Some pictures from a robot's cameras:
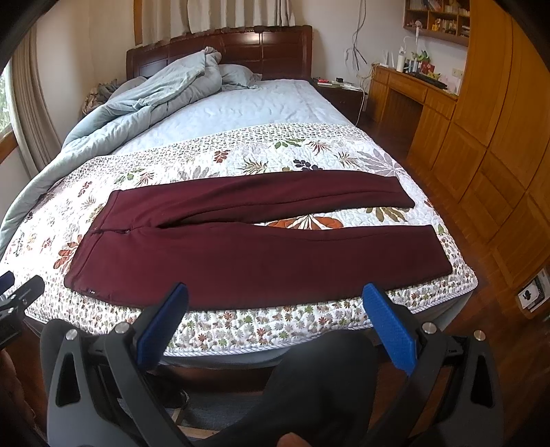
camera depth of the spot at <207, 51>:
46.2 in
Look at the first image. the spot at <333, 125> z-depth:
32.6 in
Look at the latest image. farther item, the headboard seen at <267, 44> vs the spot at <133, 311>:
The headboard seen at <267, 44>
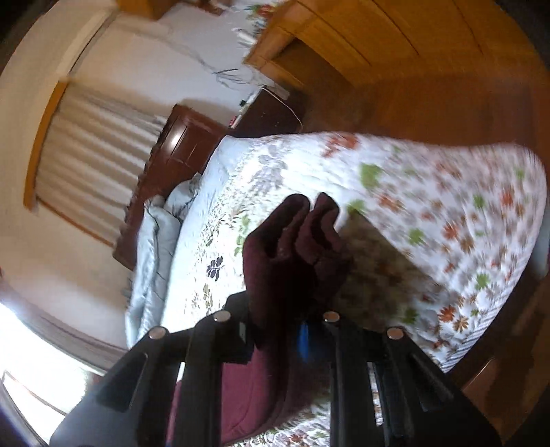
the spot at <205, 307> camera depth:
17.8 in
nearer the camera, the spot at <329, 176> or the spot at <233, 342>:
The spot at <233, 342>
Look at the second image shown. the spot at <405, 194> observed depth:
6.1 in
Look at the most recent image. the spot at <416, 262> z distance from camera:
5.1 in
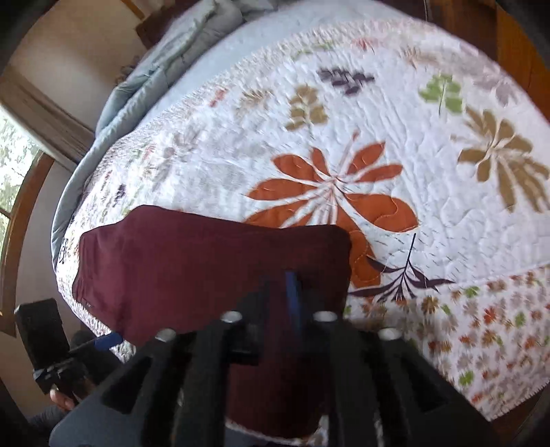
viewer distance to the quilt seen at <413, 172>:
5.8 in
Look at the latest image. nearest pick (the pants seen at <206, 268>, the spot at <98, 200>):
The pants seen at <206, 268>
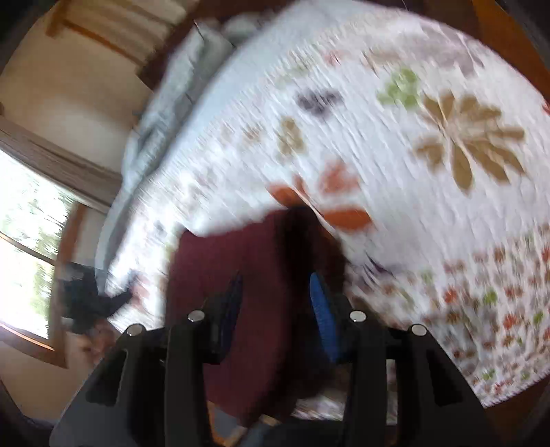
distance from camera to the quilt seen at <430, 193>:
6.2 in
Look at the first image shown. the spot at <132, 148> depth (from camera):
31.2 in
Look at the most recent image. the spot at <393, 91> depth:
8.4 in
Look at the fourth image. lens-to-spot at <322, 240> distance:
8.6 in
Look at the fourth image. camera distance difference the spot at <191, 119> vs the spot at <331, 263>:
28.8 in
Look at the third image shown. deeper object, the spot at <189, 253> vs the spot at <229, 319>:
The spot at <189, 253>
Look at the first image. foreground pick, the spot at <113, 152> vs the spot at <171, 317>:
The spot at <171, 317>
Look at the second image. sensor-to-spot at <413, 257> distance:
5.3 in
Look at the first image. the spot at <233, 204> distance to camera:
18.3 in
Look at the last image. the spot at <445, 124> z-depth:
6.1 in
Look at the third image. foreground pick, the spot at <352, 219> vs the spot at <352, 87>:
The spot at <352, 219>
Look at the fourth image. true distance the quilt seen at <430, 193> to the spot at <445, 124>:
3.6 in
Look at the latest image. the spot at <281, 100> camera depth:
15.3 in
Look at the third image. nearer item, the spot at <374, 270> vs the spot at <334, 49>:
The spot at <374, 270>
